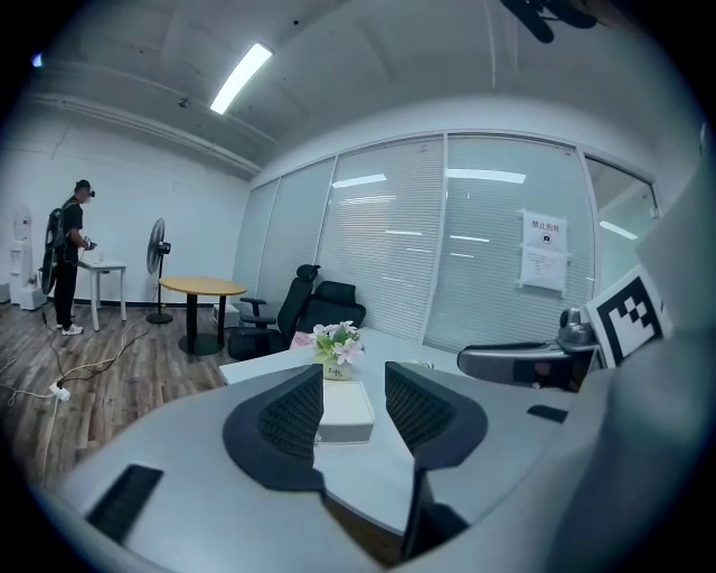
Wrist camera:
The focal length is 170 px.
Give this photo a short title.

Gripper view in an office room

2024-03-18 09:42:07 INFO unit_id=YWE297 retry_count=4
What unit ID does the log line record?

The unit ID in the log line is YWE297.

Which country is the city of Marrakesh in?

Marrakesh is in Morocco.

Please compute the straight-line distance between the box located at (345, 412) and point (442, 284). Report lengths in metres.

Just about 0.96 m.

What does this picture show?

A wide-angle view from a gripper over a white table with a white box and a small pot of flowers, in an office-like room with chairs, a round table, a standing fan and a person in dark clothes.

